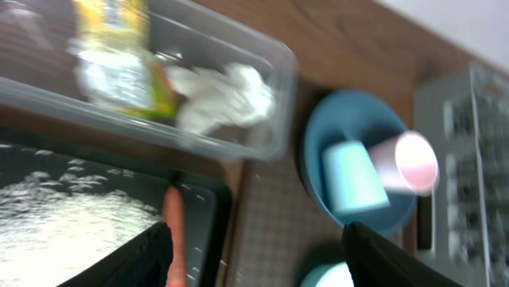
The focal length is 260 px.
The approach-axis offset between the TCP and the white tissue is 0.212 meters.
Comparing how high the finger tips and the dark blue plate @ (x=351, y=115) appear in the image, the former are lower.
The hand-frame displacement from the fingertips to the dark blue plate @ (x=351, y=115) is 0.148 meters right, 0.067 meters down and 0.313 meters forward.
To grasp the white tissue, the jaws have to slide left.
